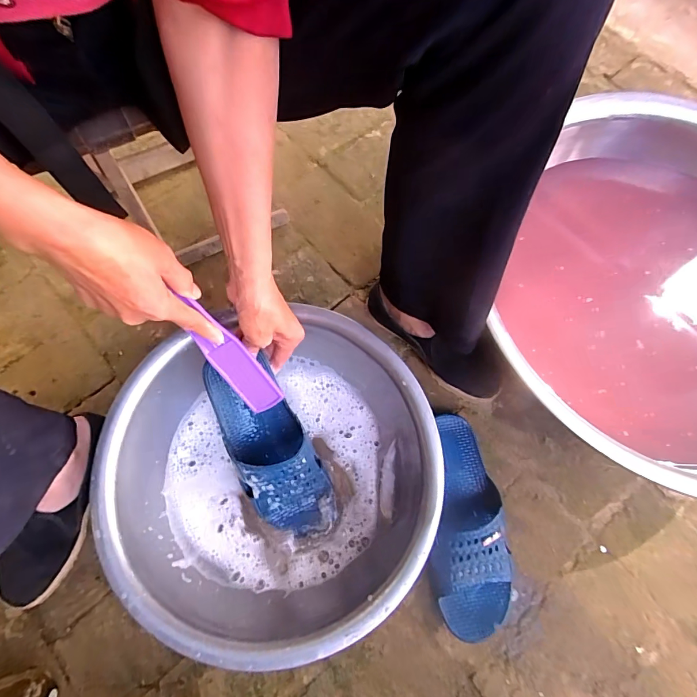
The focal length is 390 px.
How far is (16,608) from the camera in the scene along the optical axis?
0.477 metres

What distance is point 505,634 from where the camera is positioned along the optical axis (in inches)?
18.58

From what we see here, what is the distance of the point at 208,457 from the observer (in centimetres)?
52.6

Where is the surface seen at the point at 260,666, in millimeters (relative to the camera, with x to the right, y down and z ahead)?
(-86, 308, 378)

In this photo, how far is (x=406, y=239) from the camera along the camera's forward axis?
420 millimetres

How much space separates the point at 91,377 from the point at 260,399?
0.301m

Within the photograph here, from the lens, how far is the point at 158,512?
484 mm

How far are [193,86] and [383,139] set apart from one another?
1.663 feet

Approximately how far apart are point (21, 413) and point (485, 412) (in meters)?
0.559

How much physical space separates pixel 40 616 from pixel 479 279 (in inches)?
25.84

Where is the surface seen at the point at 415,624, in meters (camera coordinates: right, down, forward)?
(0.083, 0.340, 0.481)

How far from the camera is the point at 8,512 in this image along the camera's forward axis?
393 millimetres

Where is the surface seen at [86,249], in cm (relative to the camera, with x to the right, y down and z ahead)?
(-18.8, -7.1, 28.0)

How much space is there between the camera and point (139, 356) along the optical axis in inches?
23.21

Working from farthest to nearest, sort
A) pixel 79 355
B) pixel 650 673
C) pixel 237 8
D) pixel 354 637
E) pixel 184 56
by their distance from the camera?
pixel 79 355 → pixel 650 673 → pixel 354 637 → pixel 184 56 → pixel 237 8

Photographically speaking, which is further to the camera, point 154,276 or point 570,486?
point 570,486

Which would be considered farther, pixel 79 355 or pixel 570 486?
pixel 79 355

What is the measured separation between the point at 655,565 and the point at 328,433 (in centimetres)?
43.9

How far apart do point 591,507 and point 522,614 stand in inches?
6.40

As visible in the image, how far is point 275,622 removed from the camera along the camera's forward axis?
0.476m

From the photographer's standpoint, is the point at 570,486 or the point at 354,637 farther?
the point at 570,486

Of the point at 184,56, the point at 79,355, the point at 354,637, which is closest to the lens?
the point at 184,56

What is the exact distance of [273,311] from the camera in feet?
1.357
